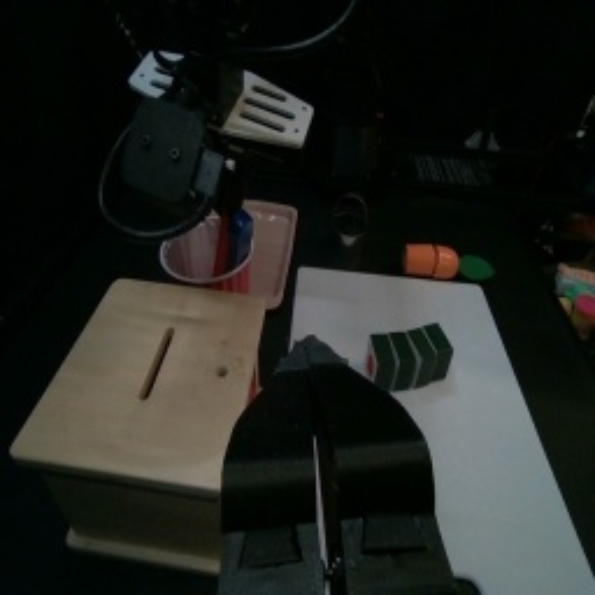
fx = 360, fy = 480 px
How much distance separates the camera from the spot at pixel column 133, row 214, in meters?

0.658 m

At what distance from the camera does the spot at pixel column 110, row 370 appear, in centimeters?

27.0 cm

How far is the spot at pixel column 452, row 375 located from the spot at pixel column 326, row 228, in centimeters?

29.3 cm

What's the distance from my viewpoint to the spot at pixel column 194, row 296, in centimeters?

32.7 cm

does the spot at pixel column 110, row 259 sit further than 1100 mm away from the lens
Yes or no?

no

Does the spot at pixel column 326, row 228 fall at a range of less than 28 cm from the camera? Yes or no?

no

